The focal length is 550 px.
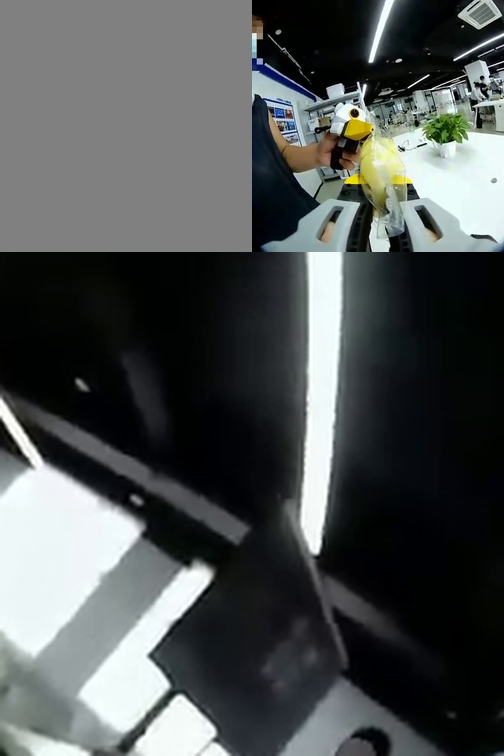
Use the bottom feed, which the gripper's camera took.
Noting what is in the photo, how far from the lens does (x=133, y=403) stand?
12.667ft

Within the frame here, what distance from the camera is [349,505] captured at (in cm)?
324.8

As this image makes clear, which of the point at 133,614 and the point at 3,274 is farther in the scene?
the point at 133,614

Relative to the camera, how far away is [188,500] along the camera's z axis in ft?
14.806

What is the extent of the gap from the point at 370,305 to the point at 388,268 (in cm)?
21.8

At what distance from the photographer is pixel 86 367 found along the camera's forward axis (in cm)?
373.3

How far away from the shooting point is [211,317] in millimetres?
2690

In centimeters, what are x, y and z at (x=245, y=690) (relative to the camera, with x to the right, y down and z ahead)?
(-0.4, 34.7, 100.3)

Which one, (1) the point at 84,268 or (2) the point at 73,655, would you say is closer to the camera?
(1) the point at 84,268

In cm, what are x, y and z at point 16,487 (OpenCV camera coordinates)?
(-252.5, -22.7, 561.2)

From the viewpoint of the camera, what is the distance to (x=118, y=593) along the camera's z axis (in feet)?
16.551

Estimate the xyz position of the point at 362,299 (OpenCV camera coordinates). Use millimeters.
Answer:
(475, -812, 2080)

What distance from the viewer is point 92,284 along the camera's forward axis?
288.7cm

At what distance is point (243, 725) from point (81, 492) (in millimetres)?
4955

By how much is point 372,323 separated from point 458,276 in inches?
19.06

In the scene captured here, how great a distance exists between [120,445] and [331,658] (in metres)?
3.696

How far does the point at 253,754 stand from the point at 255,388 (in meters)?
2.206

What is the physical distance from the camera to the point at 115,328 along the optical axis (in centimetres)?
316.6

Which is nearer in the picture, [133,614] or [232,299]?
[232,299]

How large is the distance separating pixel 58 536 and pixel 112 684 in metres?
1.664

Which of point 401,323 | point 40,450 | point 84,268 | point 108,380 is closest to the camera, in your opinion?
point 401,323

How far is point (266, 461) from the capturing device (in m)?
3.529

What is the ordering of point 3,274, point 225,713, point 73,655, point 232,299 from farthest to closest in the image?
point 73,655
point 3,274
point 232,299
point 225,713
